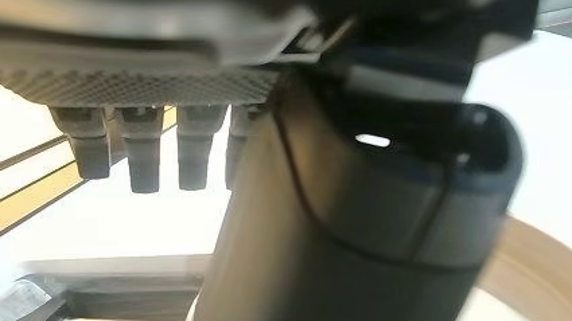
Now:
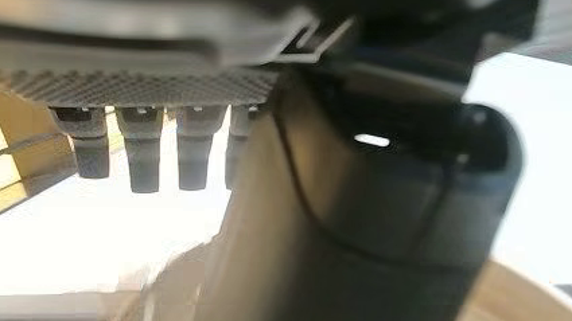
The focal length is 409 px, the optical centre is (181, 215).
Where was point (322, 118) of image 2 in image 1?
on the gripper
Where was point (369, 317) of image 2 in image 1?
on the gripper
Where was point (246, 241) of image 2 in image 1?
on the gripper
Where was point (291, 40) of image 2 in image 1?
on the gripper
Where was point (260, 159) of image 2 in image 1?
on the gripper
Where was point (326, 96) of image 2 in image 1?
on the gripper
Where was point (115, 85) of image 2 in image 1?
on the gripper
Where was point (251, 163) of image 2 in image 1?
on the gripper
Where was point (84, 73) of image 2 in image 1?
on the gripper
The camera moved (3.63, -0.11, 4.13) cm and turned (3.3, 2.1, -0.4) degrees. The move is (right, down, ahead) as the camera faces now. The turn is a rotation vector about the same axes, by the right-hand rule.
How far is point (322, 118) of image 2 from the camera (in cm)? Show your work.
Same point in image 1: it moves with the camera, so can't triangulate
Depth ≈ 5.0 cm
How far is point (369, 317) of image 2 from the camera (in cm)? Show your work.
Same point in image 1: it moves with the camera, so can't triangulate
Depth ≈ 5.4 cm
